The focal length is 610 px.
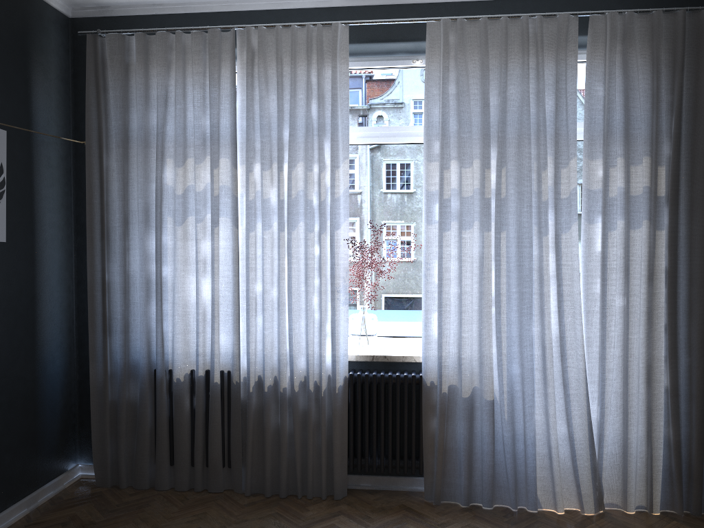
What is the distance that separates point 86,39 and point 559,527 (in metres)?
3.87

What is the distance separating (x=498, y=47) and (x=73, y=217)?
281cm

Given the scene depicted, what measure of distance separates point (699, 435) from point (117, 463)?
3.41 meters

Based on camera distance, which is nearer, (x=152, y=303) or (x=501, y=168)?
(x=501, y=168)

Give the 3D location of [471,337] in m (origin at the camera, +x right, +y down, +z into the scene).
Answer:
(0.68, 0.37, 3.48)

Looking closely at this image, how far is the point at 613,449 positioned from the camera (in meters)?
3.45

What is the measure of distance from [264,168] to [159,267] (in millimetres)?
877

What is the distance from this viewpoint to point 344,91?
3.54 meters

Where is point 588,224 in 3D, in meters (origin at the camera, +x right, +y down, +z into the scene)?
(1.32, -0.28, 3.41)

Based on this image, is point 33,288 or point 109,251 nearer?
point 33,288

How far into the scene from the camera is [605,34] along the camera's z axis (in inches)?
133

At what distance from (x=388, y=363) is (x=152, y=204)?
1.73m

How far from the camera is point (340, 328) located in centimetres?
356

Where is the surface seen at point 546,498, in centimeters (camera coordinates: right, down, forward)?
(110, 127, 345)

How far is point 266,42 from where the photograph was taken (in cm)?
356

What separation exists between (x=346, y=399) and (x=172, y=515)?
115 centimetres

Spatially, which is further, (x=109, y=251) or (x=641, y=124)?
(x=109, y=251)

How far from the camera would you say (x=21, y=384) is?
3412 mm

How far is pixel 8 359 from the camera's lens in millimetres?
3300

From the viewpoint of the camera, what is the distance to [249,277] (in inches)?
141

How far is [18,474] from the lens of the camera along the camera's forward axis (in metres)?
3.38
